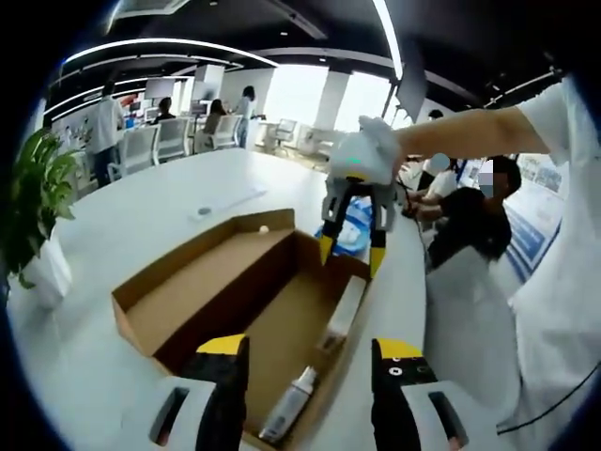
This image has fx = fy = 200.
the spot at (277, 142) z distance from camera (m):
4.271
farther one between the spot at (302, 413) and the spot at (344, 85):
spot at (344, 85)
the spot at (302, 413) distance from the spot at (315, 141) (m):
5.008
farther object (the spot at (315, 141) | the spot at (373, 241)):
spot at (315, 141)
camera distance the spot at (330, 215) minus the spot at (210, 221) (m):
-0.178
